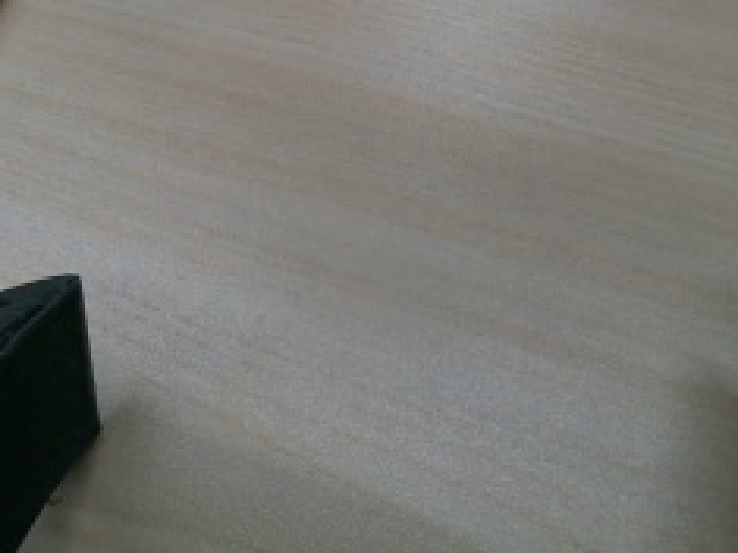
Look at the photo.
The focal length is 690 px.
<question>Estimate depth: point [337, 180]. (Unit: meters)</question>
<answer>Maybe 0.126 m.</answer>
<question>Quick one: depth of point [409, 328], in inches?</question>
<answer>Its depth is about 4.5 in.</answer>
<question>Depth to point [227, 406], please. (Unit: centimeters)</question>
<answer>It's 11.1 cm away.</answer>
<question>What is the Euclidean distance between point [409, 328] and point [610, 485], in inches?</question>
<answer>It's about 1.5 in.</answer>
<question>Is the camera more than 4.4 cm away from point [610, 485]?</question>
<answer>Yes.</answer>
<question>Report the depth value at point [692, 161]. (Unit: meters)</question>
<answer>Maybe 0.127 m.</answer>
